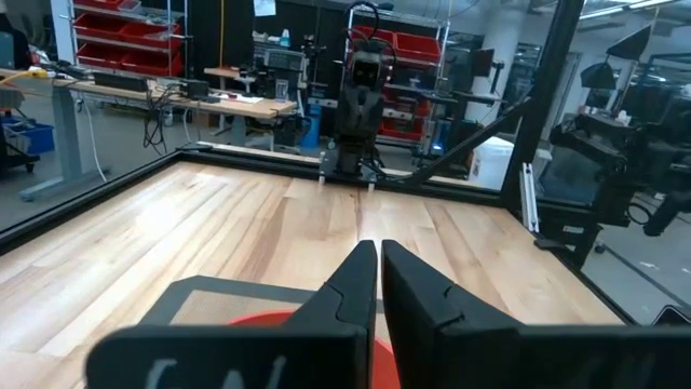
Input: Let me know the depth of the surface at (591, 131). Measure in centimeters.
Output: approx. 83.9 cm
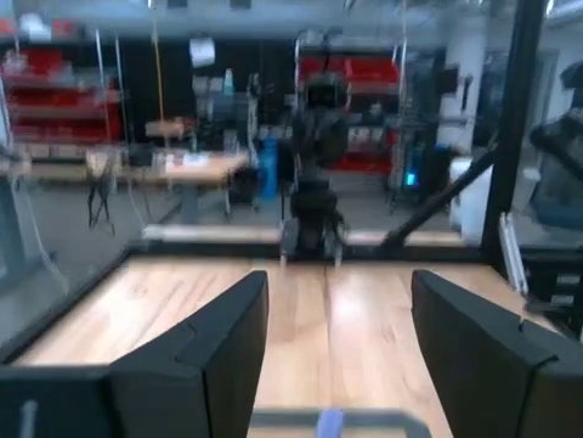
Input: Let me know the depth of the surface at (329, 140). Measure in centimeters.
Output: approx. 54.6 cm
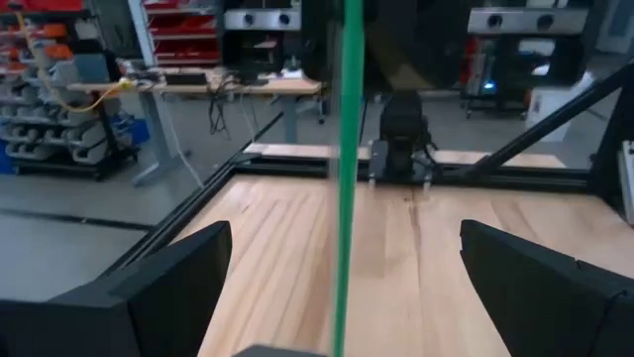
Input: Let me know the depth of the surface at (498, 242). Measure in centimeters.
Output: approx. 8.7 cm
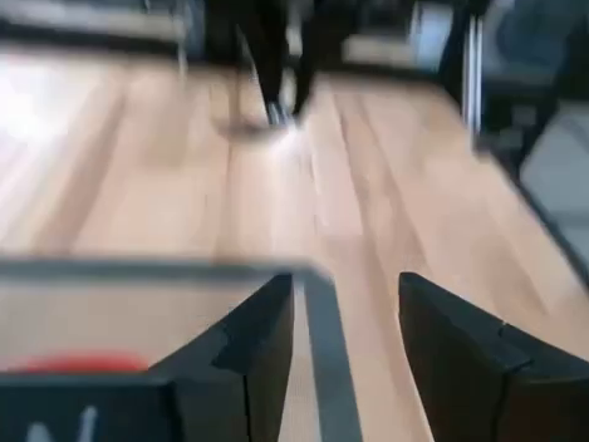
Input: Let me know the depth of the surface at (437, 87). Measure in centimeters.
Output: approx. 67.6 cm
